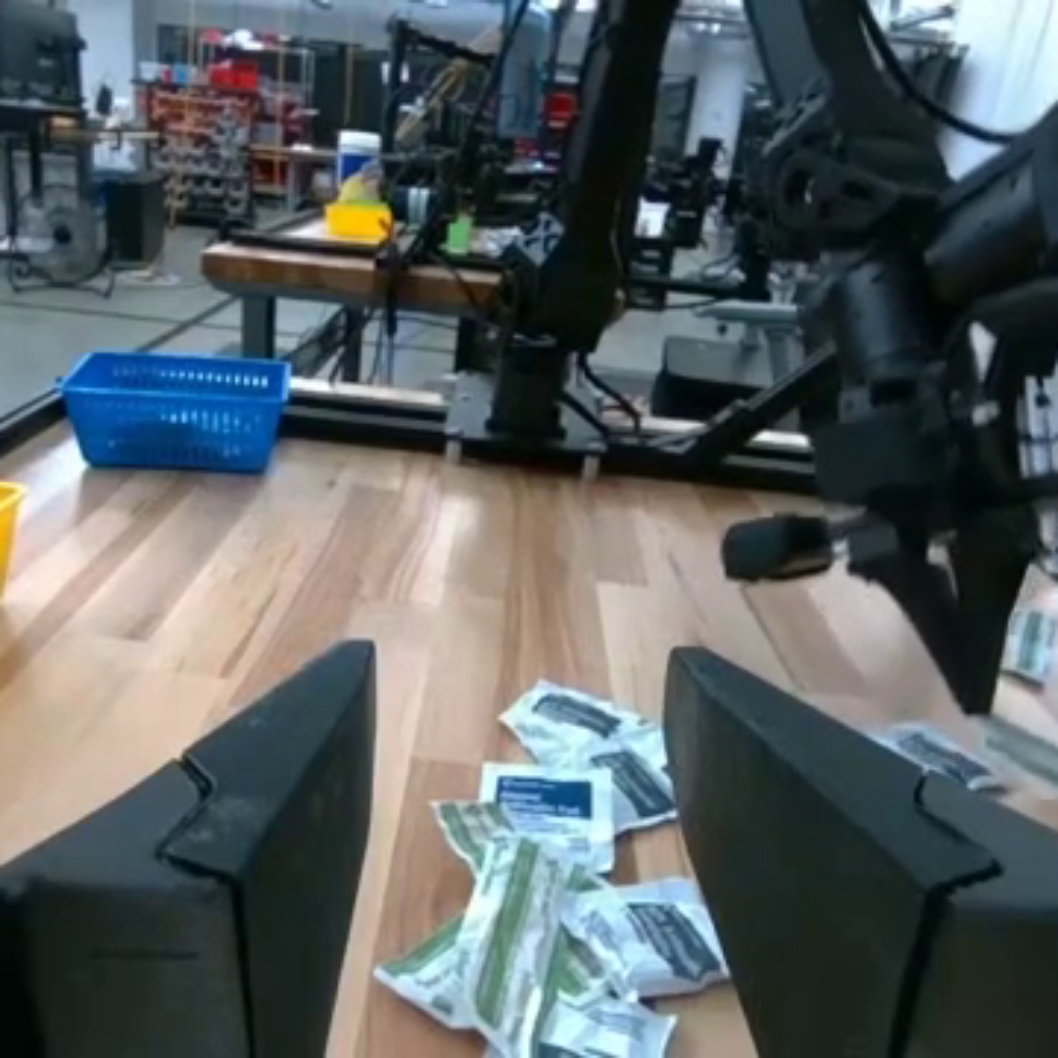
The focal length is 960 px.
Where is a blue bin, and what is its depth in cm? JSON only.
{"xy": [166, 409], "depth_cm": 65.6}
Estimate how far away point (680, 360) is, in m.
1.792
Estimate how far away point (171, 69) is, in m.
3.904
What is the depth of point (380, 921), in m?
0.312
